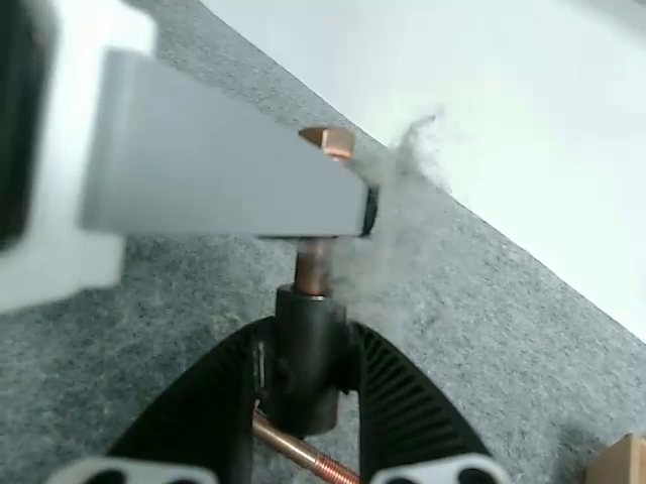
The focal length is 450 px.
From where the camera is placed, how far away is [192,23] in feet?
1.782

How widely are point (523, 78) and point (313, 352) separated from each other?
15.01 inches

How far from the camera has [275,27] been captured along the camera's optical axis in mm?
543

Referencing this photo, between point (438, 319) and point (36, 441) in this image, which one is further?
point (438, 319)

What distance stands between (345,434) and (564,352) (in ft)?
0.702

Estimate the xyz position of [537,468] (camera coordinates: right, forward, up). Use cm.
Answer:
(11.5, 25.8, -12.8)

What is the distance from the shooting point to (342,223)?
9.9 centimetres

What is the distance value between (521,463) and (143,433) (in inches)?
9.50

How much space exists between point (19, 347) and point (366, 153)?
352 mm

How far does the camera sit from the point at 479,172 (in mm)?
455

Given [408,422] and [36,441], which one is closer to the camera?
[408,422]

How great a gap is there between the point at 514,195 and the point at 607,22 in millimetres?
158

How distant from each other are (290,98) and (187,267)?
0.294 meters

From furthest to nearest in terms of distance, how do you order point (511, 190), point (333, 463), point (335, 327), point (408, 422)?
point (511, 190), point (333, 463), point (335, 327), point (408, 422)

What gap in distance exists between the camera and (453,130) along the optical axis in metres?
0.457

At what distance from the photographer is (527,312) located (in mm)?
373

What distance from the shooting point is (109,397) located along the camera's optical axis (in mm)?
193

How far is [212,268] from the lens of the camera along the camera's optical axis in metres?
0.270

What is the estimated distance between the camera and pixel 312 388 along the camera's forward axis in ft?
0.372

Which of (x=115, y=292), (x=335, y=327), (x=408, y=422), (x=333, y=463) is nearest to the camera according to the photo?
(x=408, y=422)

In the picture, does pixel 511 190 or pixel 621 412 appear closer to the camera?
pixel 621 412

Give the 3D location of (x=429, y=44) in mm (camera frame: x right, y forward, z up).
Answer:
(92, 444, 192)

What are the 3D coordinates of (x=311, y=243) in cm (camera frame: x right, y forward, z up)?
(-0.6, 11.2, 0.0)
